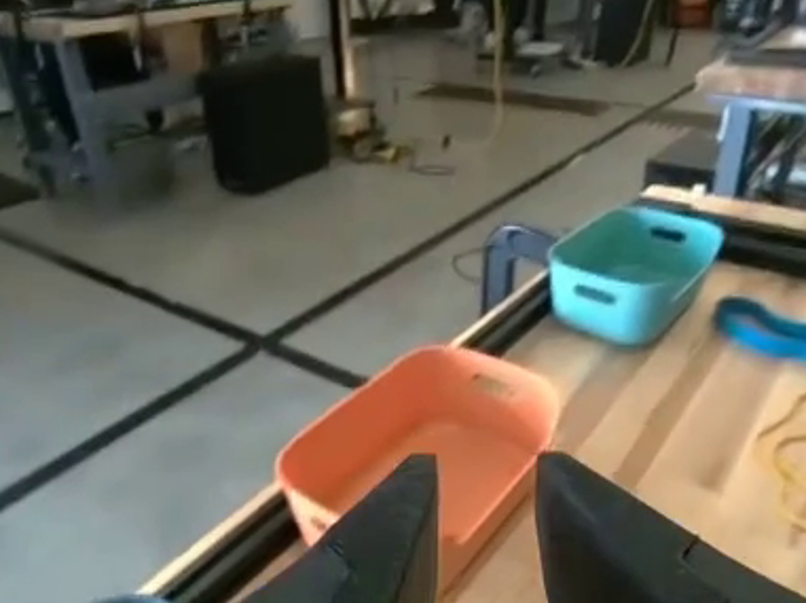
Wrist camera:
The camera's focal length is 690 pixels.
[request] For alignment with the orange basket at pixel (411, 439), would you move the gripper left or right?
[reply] left
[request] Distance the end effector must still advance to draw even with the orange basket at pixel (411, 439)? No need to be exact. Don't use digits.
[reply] three hundred millimetres
